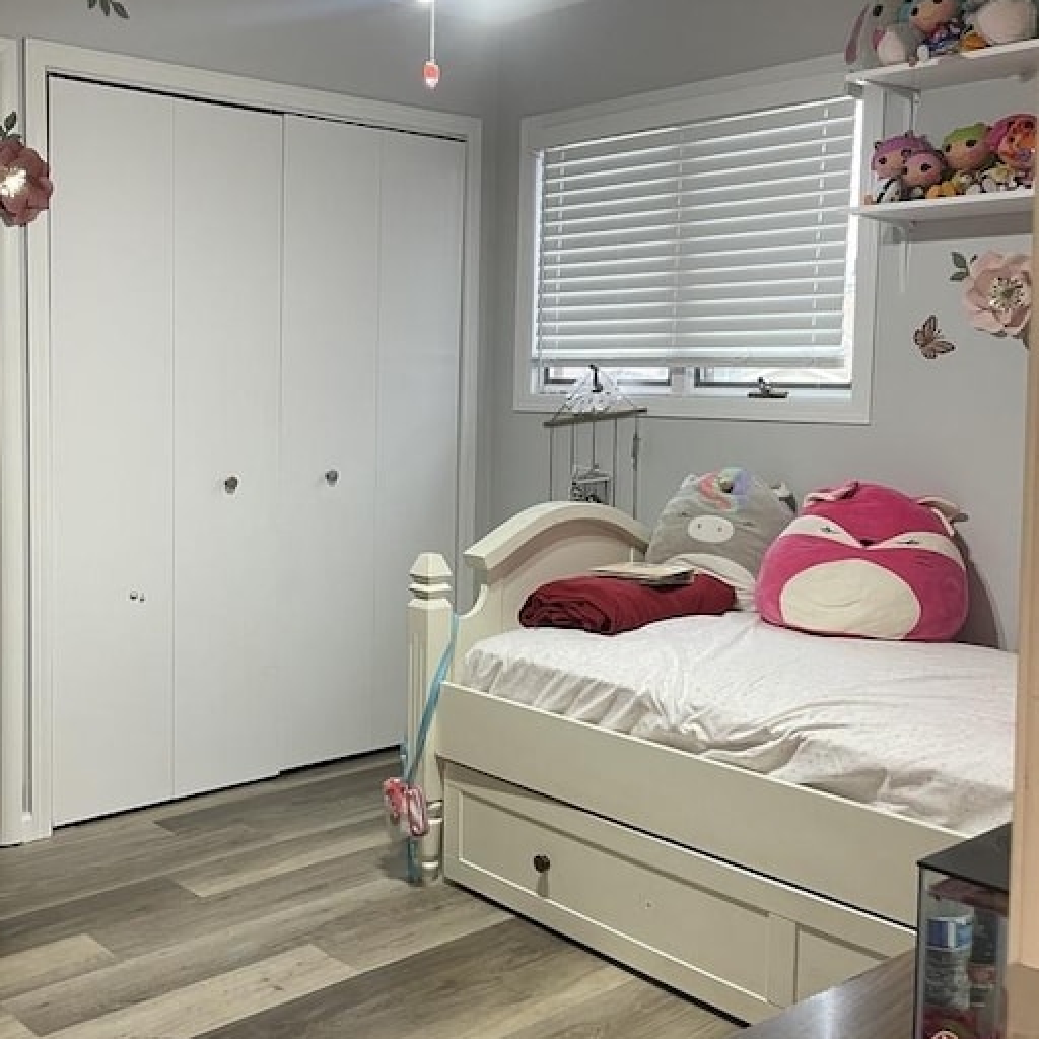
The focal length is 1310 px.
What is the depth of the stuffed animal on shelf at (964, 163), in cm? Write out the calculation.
Endpoints: (967, 126), (967, 192)
Actual size ≈ 15.3 cm
Size in pixels = 192 - 126 = 66 px
Depth = focal length × actual size / size in pixels = 1310 × 15.3 / 66 = 303.7 cm
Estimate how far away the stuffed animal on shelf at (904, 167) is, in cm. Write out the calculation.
Endpoints: (870, 168), (947, 168)
Actual size ≈ 18.2 cm
Size in pixels = 947 - 870 = 77 px
Depth = focal length × actual size / size in pixels = 1310 × 18.2 / 77 = 309.6 cm
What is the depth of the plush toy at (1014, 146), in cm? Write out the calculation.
Endpoints: (1017, 113), (1010, 188)
Actual size ≈ 16.9 cm
Size in pixels = √((1017 - 1010)² + (188 - 113)²) = 75 px
Depth = focal length × actual size / size in pixels = 1310 × 16.9 / 75 = 295.2 cm
